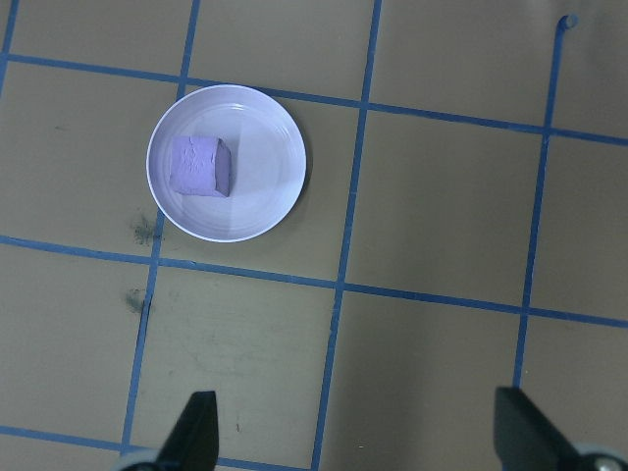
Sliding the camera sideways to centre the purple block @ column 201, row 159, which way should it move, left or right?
left

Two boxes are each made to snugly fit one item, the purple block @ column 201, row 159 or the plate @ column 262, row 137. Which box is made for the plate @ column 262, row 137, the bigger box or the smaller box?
the bigger box

